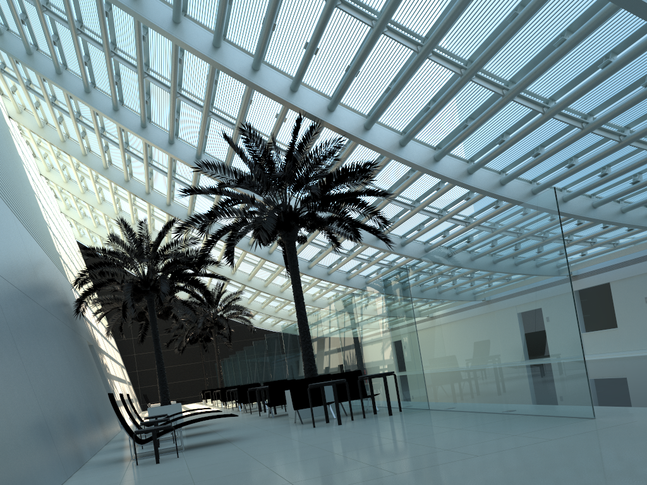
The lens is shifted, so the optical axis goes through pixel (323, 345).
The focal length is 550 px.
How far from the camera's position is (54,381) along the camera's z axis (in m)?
9.71

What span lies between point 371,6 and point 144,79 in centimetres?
766

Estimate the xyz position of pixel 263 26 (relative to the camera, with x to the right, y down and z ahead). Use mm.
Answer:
(-1202, -6405, 11085)

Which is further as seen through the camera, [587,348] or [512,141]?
[587,348]

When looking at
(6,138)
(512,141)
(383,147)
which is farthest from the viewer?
(6,138)

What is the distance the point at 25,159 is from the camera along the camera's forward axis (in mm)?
22349

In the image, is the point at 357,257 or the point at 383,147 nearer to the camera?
the point at 383,147

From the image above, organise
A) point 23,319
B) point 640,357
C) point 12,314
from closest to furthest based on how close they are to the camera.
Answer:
point 12,314, point 23,319, point 640,357

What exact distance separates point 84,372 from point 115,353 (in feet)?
66.4

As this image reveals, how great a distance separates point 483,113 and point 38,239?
12400 millimetres

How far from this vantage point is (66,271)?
21.1 meters

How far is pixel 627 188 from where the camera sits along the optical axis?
45.1ft

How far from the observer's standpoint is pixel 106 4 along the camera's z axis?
13.2 meters

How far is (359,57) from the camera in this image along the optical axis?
10934 mm

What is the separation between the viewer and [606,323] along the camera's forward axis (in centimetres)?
2452

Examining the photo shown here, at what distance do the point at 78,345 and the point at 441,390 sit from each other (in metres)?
10.9

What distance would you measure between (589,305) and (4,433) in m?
24.1

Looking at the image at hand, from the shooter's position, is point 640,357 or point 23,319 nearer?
point 23,319

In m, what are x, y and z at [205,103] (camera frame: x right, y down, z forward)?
(-3.14, -6.42, 14.66)

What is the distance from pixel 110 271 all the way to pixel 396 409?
10096mm

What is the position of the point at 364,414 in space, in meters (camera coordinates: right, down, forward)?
(0.76, 1.28, 10.11)

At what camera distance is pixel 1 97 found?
22173 mm

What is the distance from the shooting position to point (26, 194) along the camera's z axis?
17.3 meters
